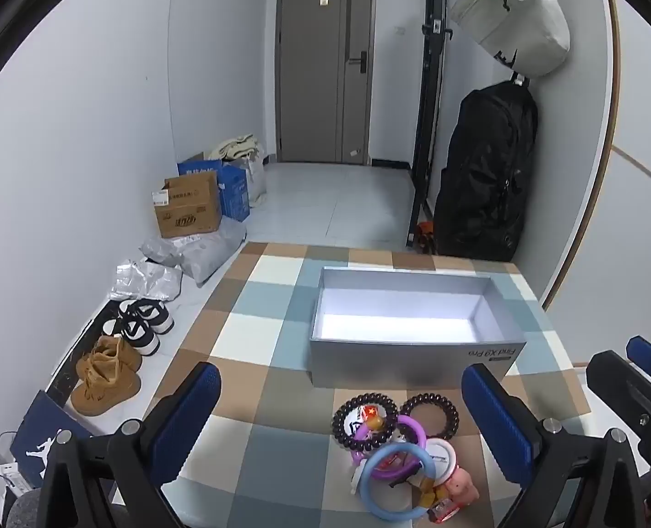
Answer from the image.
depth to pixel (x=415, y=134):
2250 millimetres
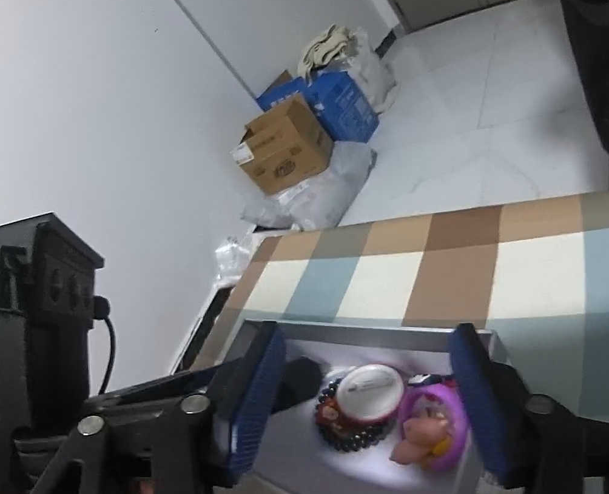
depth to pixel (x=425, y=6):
1982 millimetres
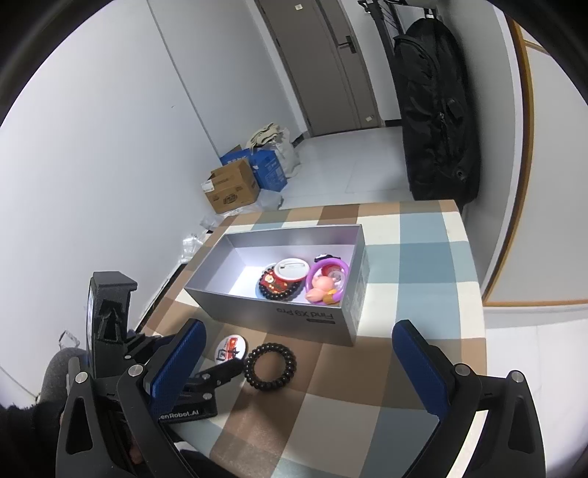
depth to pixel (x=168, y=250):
1054 millimetres
